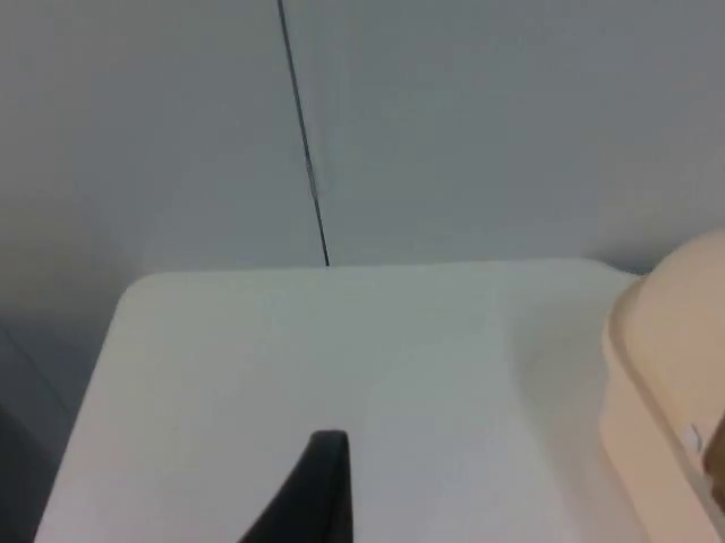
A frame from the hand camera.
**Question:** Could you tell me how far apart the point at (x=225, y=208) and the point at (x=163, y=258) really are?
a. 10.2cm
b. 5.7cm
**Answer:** a. 10.2cm

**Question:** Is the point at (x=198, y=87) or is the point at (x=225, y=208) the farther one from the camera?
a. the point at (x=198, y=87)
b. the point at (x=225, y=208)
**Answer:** b. the point at (x=225, y=208)

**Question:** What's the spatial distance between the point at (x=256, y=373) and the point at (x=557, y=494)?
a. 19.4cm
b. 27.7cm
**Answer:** b. 27.7cm

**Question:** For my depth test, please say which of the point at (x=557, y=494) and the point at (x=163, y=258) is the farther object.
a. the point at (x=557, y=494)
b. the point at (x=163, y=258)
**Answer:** b. the point at (x=163, y=258)

